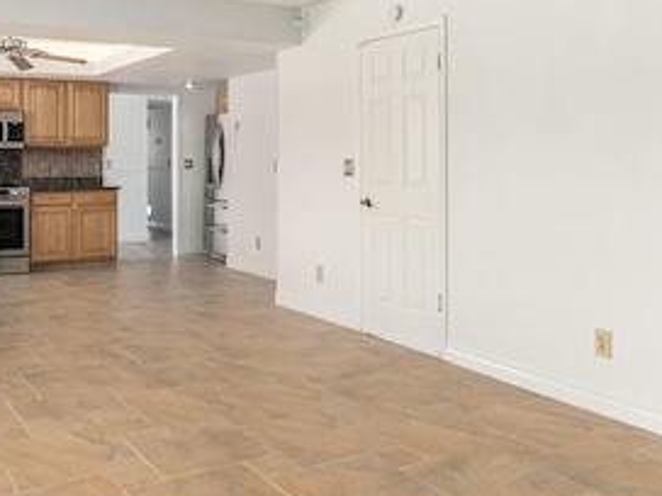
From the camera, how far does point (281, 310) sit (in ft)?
19.5

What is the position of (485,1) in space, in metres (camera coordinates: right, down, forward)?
(0.83, -1.35, 4.15)

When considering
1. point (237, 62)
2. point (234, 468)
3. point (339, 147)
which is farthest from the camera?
point (237, 62)

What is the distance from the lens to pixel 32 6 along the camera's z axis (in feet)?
14.4

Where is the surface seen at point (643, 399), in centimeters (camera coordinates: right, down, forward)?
(133, 63, 363)

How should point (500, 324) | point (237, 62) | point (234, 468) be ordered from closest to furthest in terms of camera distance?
point (234, 468) → point (500, 324) → point (237, 62)

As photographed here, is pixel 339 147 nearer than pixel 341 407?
No

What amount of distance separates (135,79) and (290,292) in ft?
10.0

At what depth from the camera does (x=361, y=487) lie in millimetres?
2895

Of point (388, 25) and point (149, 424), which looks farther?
point (388, 25)

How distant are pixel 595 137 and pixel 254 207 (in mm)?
4368

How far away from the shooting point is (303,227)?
230 inches

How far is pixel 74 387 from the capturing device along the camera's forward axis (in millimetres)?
3890

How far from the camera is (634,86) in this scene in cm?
351

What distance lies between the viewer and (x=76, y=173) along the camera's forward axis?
830 cm

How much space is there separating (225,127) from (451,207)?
4176 mm

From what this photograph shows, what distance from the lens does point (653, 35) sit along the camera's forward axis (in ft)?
11.2

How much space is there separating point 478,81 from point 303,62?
1.79m

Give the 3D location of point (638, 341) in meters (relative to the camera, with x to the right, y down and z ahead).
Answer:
(1.33, 0.39, 3.62)

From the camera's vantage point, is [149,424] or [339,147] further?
[339,147]

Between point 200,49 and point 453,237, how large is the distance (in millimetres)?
2536

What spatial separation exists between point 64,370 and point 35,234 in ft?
12.3

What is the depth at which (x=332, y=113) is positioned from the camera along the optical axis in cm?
540
